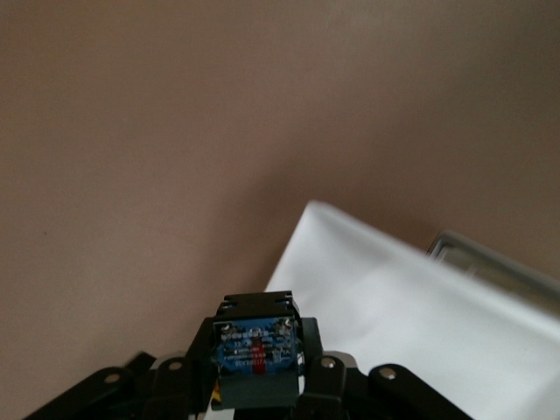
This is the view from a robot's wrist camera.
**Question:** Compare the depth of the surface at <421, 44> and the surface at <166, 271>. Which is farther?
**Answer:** The surface at <166, 271>

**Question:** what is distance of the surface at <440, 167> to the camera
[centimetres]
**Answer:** 40.5 cm

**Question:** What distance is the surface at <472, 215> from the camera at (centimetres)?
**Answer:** 41.5 cm

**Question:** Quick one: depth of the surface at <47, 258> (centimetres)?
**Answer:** 44.5 cm

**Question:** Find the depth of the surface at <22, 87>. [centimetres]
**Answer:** 40.3 cm

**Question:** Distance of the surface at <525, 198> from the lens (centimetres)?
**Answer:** 40.8 cm

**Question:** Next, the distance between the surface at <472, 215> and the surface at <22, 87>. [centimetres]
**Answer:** 56.9 cm

